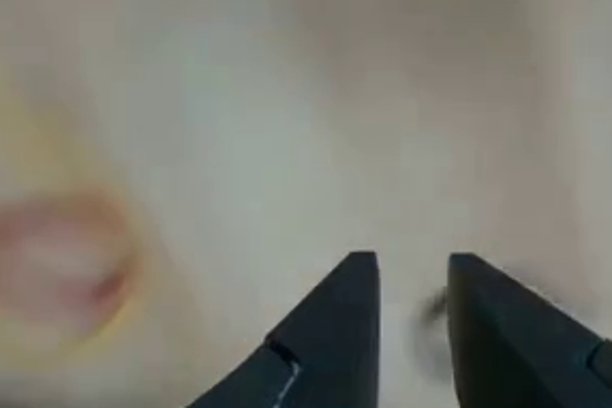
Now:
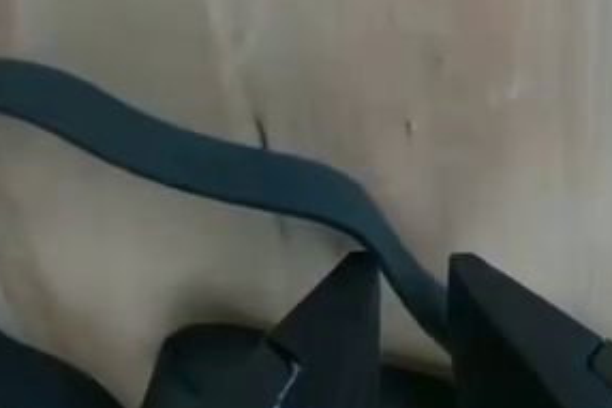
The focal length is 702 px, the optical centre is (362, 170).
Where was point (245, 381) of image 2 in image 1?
on the gripper
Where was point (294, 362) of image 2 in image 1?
on the gripper
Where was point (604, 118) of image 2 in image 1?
hidden
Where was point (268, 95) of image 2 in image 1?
out of view
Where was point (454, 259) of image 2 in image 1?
on the gripper
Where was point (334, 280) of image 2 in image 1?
on the gripper
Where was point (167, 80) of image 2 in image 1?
out of view
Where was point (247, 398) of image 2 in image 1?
on the gripper
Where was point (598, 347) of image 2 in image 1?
on the gripper
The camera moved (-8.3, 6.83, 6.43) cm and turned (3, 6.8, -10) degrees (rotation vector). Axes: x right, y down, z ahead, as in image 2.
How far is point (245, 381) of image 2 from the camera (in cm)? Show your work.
In image 1: it moves with the camera, so can't triangulate
Depth by eye ~ 6.5 cm
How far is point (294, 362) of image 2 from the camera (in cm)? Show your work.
In image 1: it moves with the camera, so can't triangulate
Depth by eye ~ 6.9 cm
